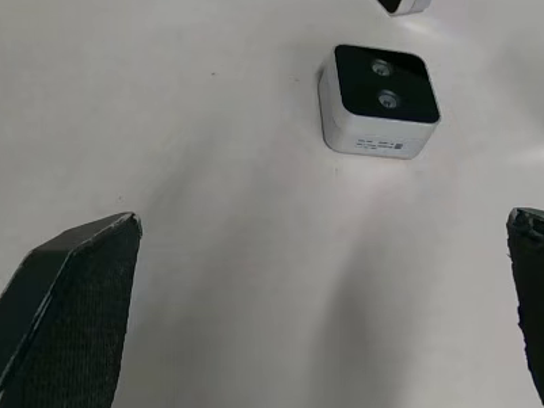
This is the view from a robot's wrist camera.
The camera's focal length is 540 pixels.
Compute the depth of the surface at <464, 117> in camera coordinates. [centimeters] Just the number.
24.1

Compute the depth of the surface at <353, 240> in camera coordinates. [centimeters] Just the number.
19.1

Compute the depth of the surface at <110, 399> in camera coordinates. [centimeters] Just the number.
8.4

Compute the depth of the surface at <438, 166> in camera coordinates. [centimeters] Just the number.
22.1

Compute the depth of the surface at <177, 58> in camera coordinates. [centimeters] Just the number.
22.3

Compute the depth of the surface at <396, 194> in camera coordinates. [centimeters] Just the number.
20.8

The surface at <353, 240> from the surface at <438, 166>, distance (centimeters)? Just the number.
5.8

What's the distance to the surface at <187, 222> from the camera position (centimeters)? Just the number.
18.0

